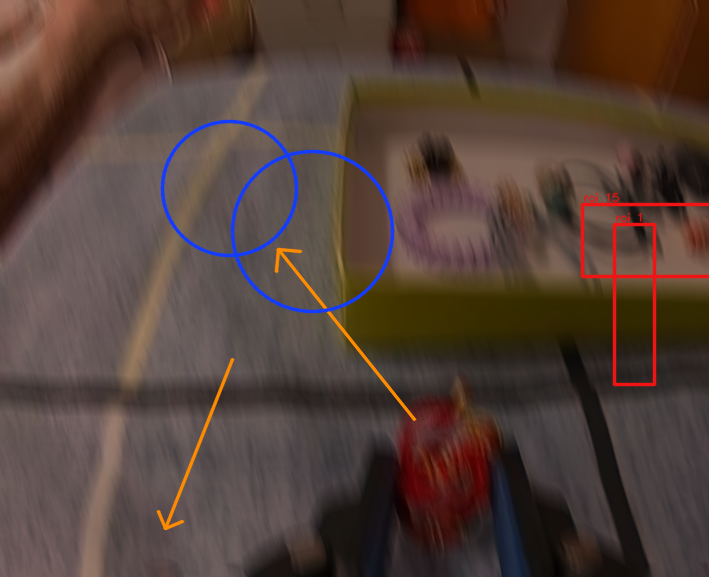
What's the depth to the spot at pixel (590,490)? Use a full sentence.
The z-distance from the camera to the spot at pixel (590,490) is 0.122 meters.
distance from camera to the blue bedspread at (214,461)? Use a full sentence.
The blue bedspread at (214,461) is at a depth of 0.132 meters.
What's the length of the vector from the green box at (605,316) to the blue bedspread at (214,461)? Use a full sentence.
Between the green box at (605,316) and the blue bedspread at (214,461), the distance is 0.135 meters.
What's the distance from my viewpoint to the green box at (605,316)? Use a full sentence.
The green box at (605,316) sits 0.147 meters from the camera.
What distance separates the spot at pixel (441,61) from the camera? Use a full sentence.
The spot at pixel (441,61) sits 1.446 meters from the camera.
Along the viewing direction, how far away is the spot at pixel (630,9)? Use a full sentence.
The camera sees the spot at pixel (630,9) at a depth of 0.948 meters.
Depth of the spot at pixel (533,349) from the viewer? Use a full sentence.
From where the picture was taken, the spot at pixel (533,349) is about 0.160 meters away.
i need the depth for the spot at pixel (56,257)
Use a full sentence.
From where the picture was taken, the spot at pixel (56,257) is about 0.197 meters away.
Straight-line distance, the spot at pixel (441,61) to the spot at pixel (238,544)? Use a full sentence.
The real-world distance between the spot at pixel (441,61) and the spot at pixel (238,544) is approximately 1.589 meters.
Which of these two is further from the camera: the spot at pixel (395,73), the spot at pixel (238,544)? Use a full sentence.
In terms of distance to the camera, between the spot at pixel (395,73) and the spot at pixel (238,544) the larger belongs to the spot at pixel (395,73).
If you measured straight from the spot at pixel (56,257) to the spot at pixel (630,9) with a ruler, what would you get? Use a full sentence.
The real-world distance between the spot at pixel (56,257) and the spot at pixel (630,9) is approximately 1.327 meters.
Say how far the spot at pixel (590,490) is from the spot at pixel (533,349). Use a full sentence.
The distance of the spot at pixel (590,490) from the spot at pixel (533,349) is about 0.055 meters.
